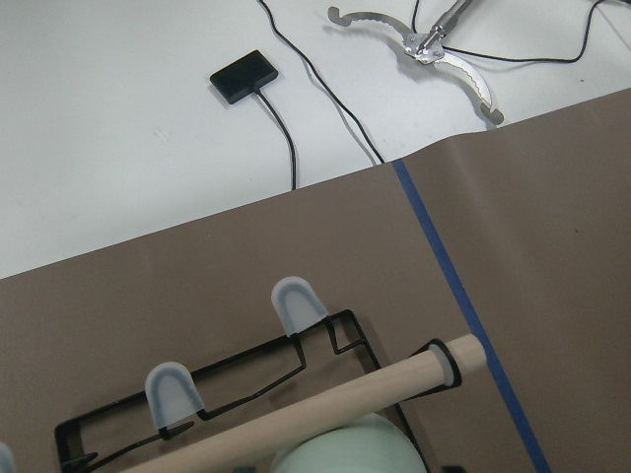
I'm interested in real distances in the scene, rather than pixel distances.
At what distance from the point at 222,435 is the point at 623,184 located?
407 mm

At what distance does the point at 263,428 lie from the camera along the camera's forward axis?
0.617ft

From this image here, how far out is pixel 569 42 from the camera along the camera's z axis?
0.611m

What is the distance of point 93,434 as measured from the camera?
331 millimetres

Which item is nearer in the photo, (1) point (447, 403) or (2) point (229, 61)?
(1) point (447, 403)

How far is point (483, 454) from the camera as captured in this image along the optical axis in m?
0.329

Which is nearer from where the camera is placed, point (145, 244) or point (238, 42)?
point (145, 244)

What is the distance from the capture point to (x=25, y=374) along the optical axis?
0.347 metres

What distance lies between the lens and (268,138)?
1.797 ft

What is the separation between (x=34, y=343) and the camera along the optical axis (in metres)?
0.356

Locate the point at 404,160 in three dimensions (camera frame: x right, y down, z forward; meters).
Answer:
(0.081, -0.071, 0.417)

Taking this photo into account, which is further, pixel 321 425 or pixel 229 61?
pixel 229 61

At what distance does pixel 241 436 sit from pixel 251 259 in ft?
0.678

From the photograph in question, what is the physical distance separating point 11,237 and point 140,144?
172mm

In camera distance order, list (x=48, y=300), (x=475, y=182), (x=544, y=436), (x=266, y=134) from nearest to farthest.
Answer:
(x=544, y=436) → (x=48, y=300) → (x=475, y=182) → (x=266, y=134)

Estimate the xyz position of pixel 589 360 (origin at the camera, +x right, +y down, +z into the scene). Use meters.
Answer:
(0.212, 0.095, 0.354)

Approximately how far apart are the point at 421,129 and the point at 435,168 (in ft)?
0.533

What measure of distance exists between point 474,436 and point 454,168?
221 millimetres

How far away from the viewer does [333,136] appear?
55.0 cm

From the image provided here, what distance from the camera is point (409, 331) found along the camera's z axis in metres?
0.361

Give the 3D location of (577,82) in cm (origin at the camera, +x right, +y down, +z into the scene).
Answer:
(33.6, -20.1, 58.7)

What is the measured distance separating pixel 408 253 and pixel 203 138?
0.976ft

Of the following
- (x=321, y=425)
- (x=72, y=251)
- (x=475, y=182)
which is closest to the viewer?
(x=321, y=425)
